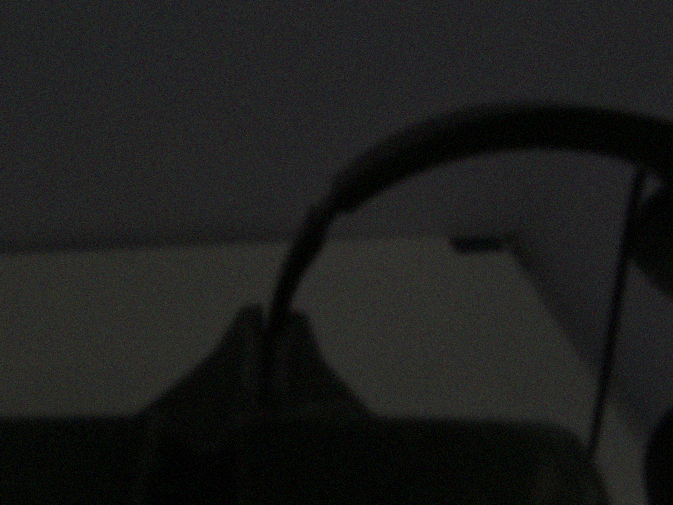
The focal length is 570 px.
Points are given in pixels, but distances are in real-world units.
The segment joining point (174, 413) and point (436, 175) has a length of 788 millimeters.
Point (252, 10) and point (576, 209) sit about 658 millimeters from each other.
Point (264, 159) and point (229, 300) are 183 millimeters apart.
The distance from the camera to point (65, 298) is 637 millimeters.
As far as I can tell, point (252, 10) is 537 millimeters from the camera.
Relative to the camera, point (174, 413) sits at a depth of 79 millimeters.
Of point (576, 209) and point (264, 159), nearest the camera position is point (264, 159).
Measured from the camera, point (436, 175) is 838 millimeters away.
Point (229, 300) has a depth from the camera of 719 millimeters.
